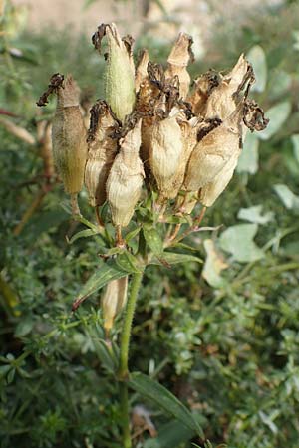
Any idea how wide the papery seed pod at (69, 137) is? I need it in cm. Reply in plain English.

0.6 centimeters wide.

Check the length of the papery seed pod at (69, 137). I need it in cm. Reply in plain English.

Best guess, 2.0 centimeters.

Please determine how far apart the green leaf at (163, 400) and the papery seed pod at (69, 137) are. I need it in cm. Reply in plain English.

About 5.1 centimeters, straight-line.

